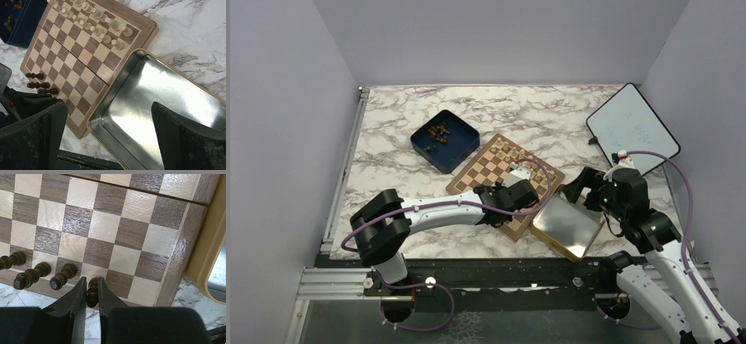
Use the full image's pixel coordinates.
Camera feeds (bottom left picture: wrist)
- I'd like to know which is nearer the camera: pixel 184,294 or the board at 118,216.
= board at 118,216
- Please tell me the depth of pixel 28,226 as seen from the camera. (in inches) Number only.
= 6.7
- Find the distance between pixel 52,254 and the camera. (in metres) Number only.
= 0.176
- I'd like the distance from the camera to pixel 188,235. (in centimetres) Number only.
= 16.6
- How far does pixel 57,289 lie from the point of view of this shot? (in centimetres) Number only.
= 13.6
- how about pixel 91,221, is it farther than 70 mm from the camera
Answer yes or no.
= Yes
